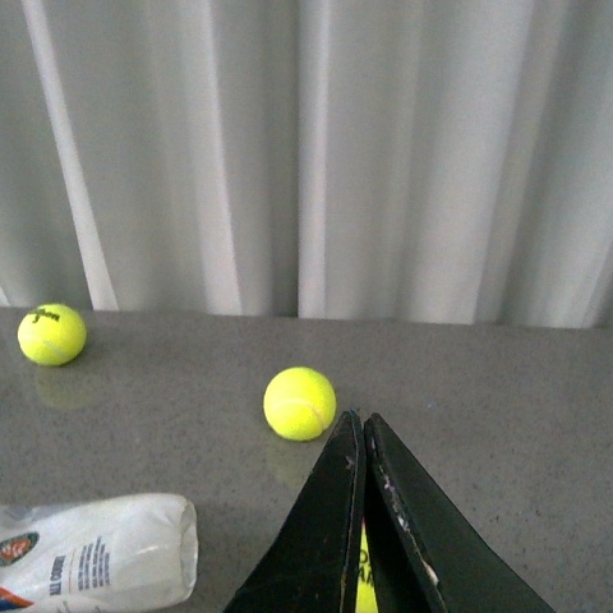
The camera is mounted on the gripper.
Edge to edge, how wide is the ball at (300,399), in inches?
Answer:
2.6 in
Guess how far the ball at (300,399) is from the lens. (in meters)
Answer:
0.456 m
